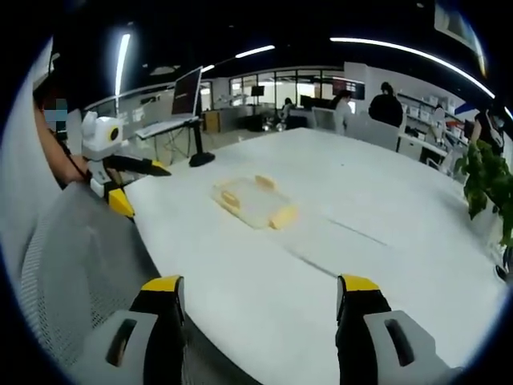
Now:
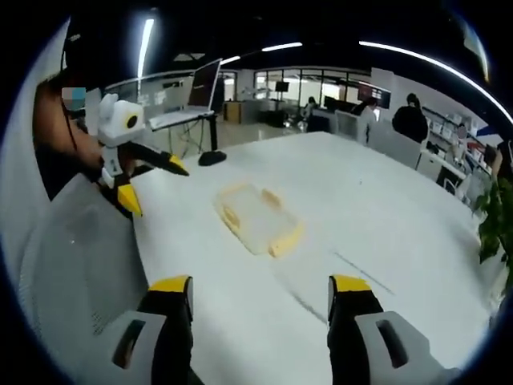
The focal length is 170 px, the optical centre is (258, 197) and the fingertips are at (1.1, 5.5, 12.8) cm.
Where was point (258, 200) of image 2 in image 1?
[252, 186]
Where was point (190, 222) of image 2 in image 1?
[190, 212]
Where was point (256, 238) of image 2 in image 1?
[256, 216]
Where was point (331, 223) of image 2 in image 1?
[322, 198]
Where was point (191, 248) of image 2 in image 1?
[195, 231]
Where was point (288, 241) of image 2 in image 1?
[285, 216]
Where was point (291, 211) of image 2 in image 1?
[284, 193]
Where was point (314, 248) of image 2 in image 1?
[310, 219]
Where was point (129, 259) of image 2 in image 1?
[134, 250]
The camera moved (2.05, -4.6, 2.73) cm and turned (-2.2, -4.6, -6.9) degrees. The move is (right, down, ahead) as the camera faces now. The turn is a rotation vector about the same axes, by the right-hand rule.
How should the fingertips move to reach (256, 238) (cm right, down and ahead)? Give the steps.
Match in image 1: (256, 216)
Lens distortion: small
With the camera's turn undone = (256, 216) rotated by (2.2, 4.6, 6.9) degrees = (268, 210)
Shift in y = 210 - 238 = -28 px
Pixels from centre = 210 - 197 = 13 px
Depth = (focal length * move down - pixels from centre * move ahead) / shift = (170 * (-4.6) - 13 * 2.73) / (-28) = (-782 - 35.49) / (-28) = -817.49 / (-28) = 29.2 cm
Right of the camera: about -0.2 cm
Down from the camera: about 7.1 cm
Offset = (right, down, depth) - fingertips = (-0.2, 7.1, 29.2) - (1.1, 5.5, 12.8) = (-1.3, 1.6, 16.4) cm
Between the fingers? no
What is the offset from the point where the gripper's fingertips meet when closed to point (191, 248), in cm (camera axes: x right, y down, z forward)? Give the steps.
Match in image 1: (195, 231)
Lens distortion: too large to triangulate
Depth by eye: about 26.2 cm
Right of the camera: about -11.1 cm
Down from the camera: about 8.5 cm
Offset = (right, down, depth) - fingertips = (-11.1, 8.5, 26.2) - (1.1, 5.5, 12.8) = (-12.2, 3.0, 13.4) cm
Between the fingers? no
